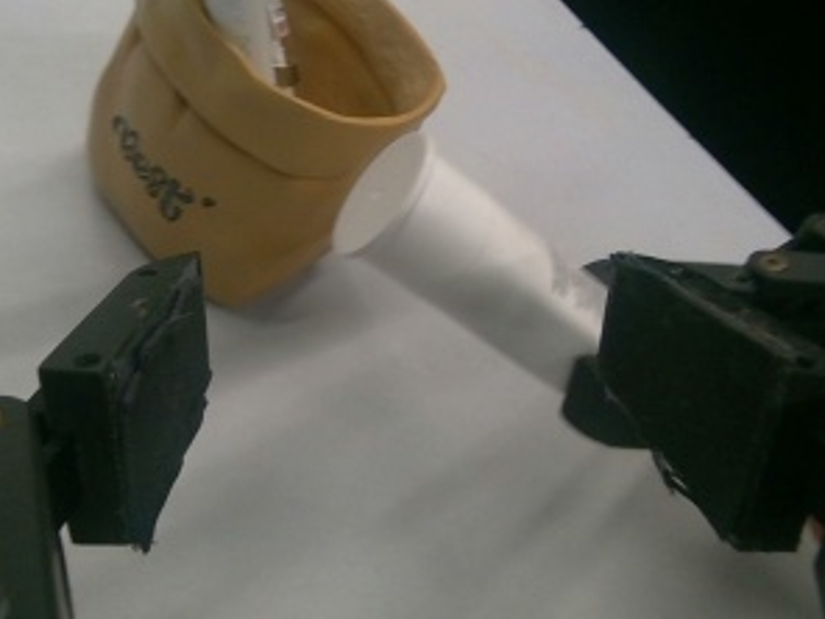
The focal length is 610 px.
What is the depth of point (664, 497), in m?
0.217
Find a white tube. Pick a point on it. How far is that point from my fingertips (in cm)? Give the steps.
Where the fingertips would meet: pixel (396, 295), depth ≈ 11.2 cm
White tube: pixel (422, 221), depth ≈ 10.4 cm
Ahead = object depth - fingertip depth = 10.4 - 11.2 = -0.8 cm
Right of the fingertips ≈ 0.4 cm
Down from the fingertips ≈ -1.3 cm
Straight-line distance = sqrt(ahead^2 + right^2 + down^2) = sqrt((-0.8)^2 + 0.4^2 + (-1.3)^2) = 1.6 cm
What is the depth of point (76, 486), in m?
0.068
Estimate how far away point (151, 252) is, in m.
0.174
